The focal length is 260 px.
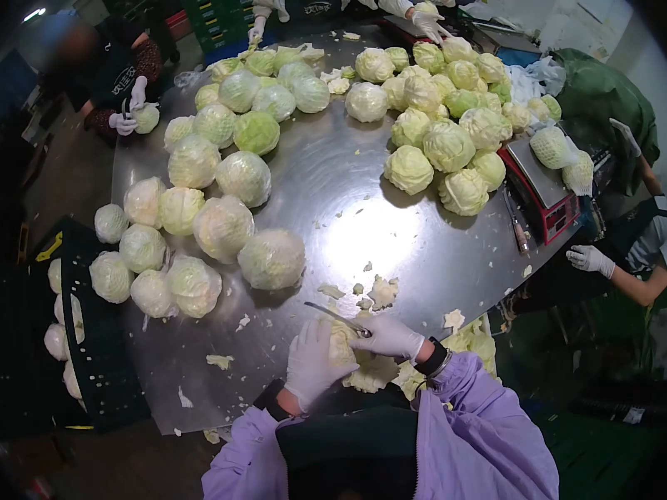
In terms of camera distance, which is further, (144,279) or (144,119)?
(144,119)

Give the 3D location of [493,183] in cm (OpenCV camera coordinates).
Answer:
(41.9, -17.1, 55.7)

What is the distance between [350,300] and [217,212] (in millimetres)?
344

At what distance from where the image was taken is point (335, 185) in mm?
646

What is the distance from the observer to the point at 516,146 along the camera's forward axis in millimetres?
561

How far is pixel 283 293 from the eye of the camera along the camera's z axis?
1.884ft

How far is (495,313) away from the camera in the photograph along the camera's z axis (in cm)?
130.6

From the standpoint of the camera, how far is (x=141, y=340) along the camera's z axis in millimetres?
537

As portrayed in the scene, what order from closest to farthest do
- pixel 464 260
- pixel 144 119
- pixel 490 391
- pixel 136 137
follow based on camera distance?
pixel 490 391, pixel 464 260, pixel 144 119, pixel 136 137

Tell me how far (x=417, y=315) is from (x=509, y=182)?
1.688 feet

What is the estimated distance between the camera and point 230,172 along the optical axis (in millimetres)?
533

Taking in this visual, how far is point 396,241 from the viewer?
1.980 ft

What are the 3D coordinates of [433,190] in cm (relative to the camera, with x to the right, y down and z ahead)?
(26.4, -15.5, 62.6)

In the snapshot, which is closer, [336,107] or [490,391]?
[490,391]

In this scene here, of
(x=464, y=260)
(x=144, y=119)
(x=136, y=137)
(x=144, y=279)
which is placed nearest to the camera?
(x=144, y=279)

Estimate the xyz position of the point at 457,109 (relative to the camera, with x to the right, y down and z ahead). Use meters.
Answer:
(0.354, -0.394, 0.582)

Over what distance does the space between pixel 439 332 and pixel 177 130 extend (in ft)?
2.911

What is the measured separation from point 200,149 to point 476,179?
0.670 m

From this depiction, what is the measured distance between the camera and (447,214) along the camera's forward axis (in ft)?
2.013

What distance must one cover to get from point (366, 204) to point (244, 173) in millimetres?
302

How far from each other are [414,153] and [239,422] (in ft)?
2.133

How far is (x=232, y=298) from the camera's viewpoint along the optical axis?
0.616 m

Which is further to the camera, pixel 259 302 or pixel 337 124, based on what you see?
pixel 337 124
